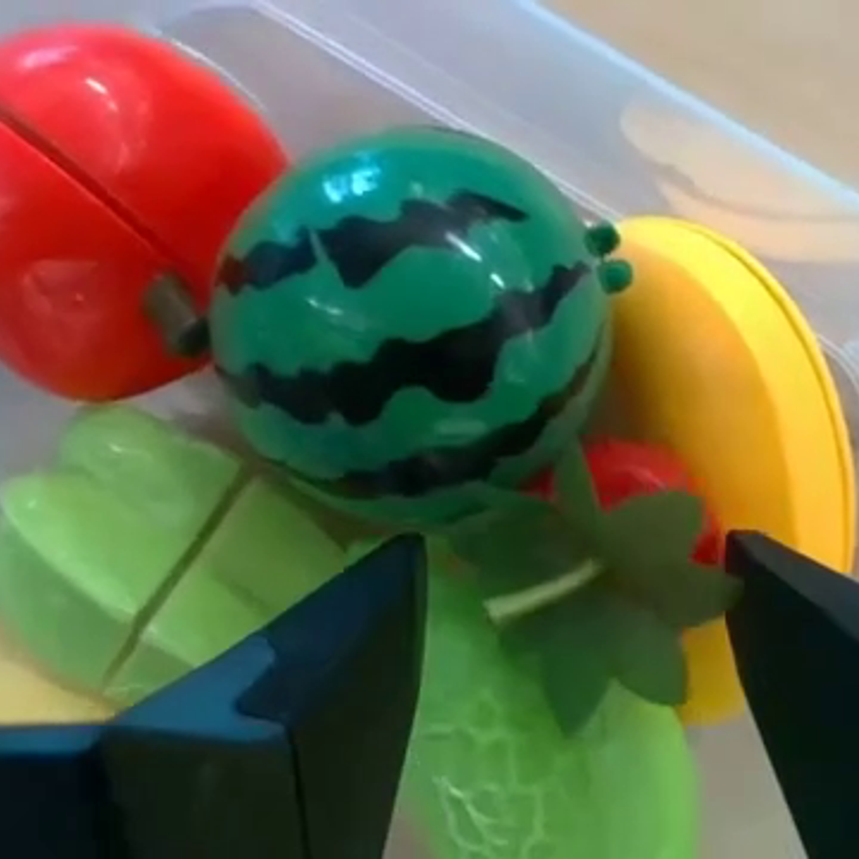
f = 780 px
If you cut the photo vertically between the striped green watermelon at (406, 323) and the strawberry at (638, 487), would the strawberry at (638, 487) be on the right-hand piece? Yes
Suppose a caption reads 'the strawberry at (638, 487) appears on the right side of the striped green watermelon at (406, 323)'. Is the caption in error? No
Which direction, left or right, would a camera pan that heads toward the yellow banana at (783, 430)? Right
